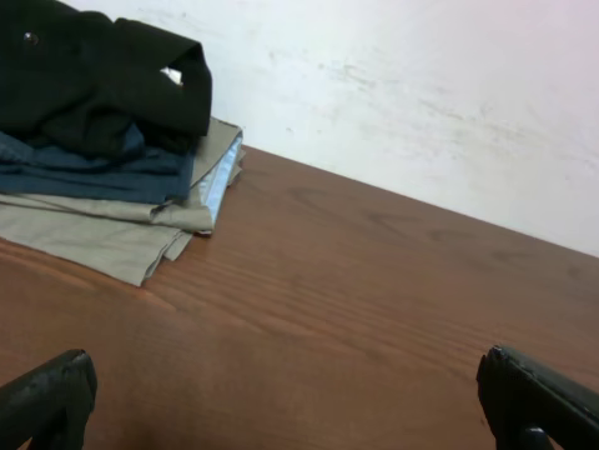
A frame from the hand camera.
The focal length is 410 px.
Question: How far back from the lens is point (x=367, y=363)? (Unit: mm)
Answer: around 332 mm

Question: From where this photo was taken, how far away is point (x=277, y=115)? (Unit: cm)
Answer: around 57.7 cm

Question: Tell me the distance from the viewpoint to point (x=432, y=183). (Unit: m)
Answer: around 0.627 m

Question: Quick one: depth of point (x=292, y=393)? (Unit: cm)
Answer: around 28.4 cm

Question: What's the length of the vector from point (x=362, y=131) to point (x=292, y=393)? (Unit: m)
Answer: around 0.406 m

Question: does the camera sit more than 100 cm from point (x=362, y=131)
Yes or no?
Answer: no

